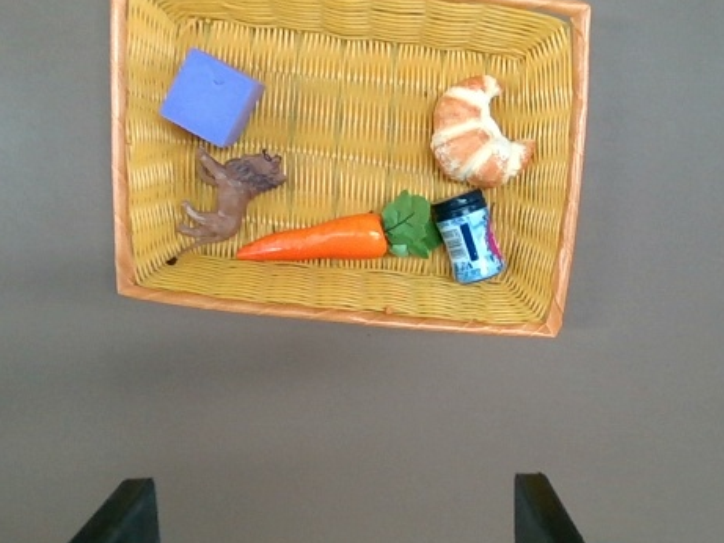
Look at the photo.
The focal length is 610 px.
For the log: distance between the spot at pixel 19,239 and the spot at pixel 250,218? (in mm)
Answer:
About 228 mm.
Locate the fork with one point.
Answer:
I don't see a fork.
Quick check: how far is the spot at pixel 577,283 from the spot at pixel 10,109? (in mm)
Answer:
Best guess: 568 mm.
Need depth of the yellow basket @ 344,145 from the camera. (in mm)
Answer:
Somewhere near 571 mm.
